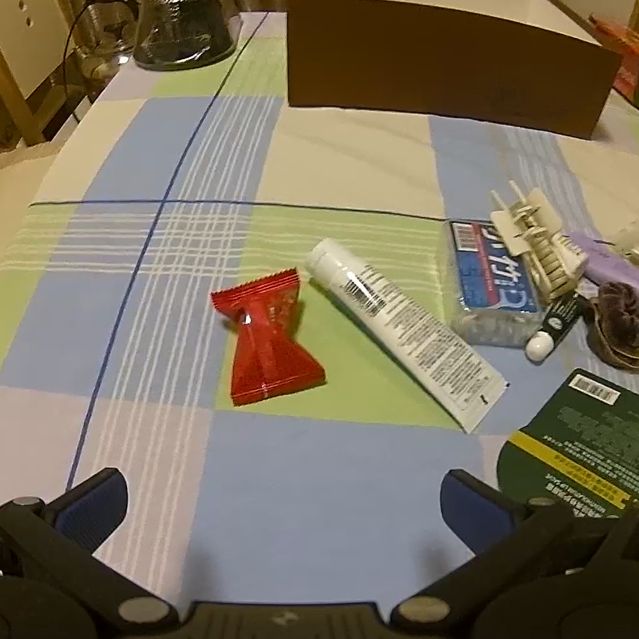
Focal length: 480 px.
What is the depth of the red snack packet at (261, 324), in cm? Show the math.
Physical span ≈ 6.3 cm
Edge pixels: (250, 282), (280, 394)
Apparent span = √((280 - 250)² + (394 - 282)²) = 116 px
Distance = focal length · physical span / apparent span = 480 · 6.3 / 116 = 26.1 cm
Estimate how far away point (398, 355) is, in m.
0.26
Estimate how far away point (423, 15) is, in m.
0.32
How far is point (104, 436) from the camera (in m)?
0.24
